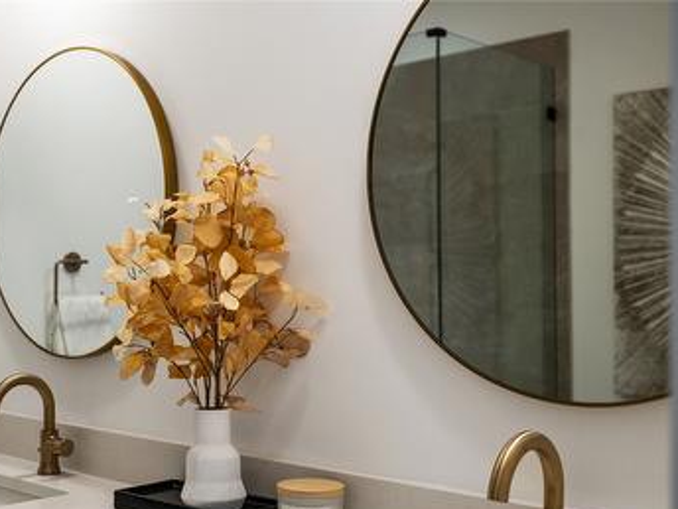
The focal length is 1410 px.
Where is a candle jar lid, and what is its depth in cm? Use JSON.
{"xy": [312, 488], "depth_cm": 246.2}
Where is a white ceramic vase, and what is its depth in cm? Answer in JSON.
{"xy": [213, 466], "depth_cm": 256.5}
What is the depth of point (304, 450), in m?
2.644
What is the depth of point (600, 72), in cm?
221.4
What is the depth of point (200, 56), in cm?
287.8
